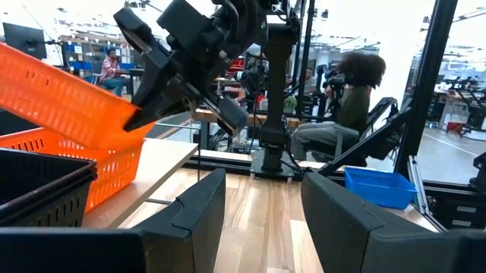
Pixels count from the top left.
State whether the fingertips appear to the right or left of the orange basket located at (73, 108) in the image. right
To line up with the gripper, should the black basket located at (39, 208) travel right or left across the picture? right
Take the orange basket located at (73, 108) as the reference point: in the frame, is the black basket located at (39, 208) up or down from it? down
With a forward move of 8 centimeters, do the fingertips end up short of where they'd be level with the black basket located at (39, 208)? no
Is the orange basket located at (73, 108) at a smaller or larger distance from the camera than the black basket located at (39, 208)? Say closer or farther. farther
